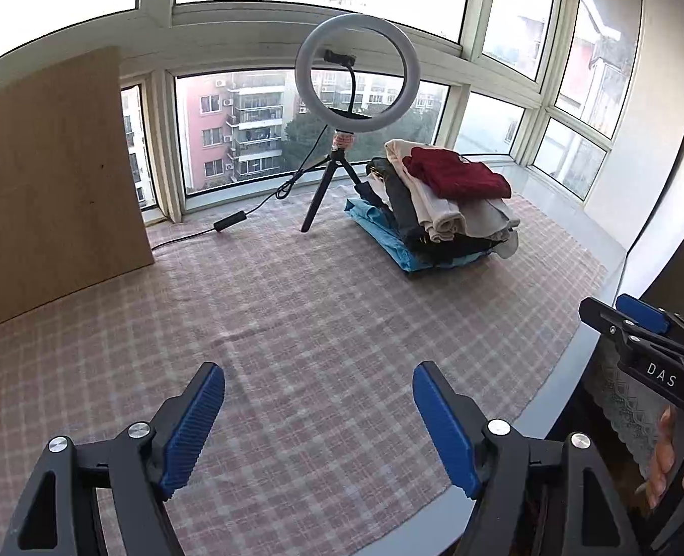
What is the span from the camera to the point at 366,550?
252 millimetres

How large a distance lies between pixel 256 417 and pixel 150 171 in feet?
1.730

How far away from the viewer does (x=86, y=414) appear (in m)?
0.285

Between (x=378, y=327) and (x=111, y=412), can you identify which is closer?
(x=111, y=412)

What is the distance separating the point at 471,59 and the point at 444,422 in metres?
1.057

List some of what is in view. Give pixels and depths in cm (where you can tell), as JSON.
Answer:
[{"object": "checked tablecloth", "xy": [273, 334], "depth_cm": 44.7}, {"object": "wooden board", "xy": [26, 182]}, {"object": "small tripod", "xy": [353, 91]}]

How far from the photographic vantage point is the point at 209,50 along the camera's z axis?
39.0 centimetres

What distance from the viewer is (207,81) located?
1.598 ft

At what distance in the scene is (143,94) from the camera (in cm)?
40.6

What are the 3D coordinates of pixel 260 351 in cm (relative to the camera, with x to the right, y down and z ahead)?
(-11.4, 10.4, 42.2)

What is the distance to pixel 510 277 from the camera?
0.646m

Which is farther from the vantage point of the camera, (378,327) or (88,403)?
(378,327)

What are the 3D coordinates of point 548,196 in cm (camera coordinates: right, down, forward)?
(94.2, -36.7, 114.9)

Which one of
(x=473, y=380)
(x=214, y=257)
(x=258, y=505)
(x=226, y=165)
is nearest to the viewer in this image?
(x=258, y=505)

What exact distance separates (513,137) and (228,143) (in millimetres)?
1382

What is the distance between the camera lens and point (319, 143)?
0.758 meters

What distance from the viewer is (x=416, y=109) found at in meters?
0.885

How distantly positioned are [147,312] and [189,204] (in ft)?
0.975
